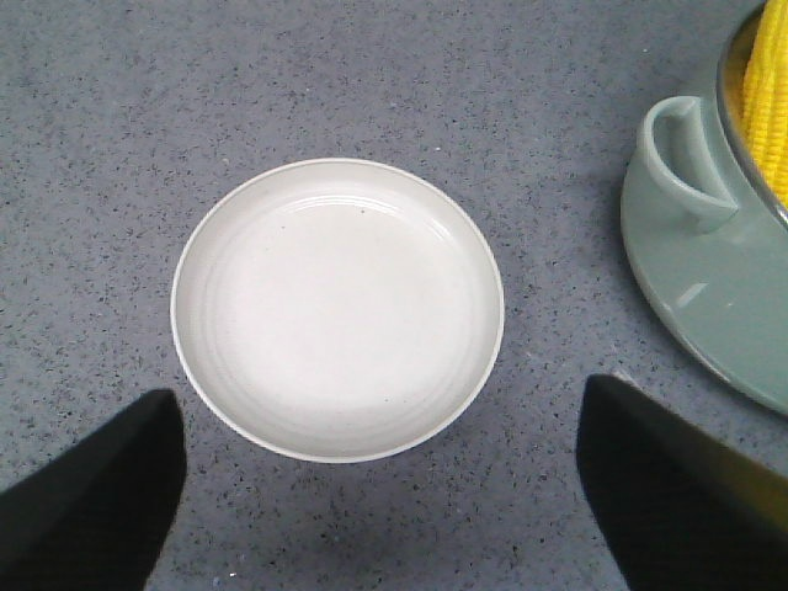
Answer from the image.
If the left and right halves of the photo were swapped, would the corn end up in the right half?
No.

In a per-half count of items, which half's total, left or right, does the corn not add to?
Left.

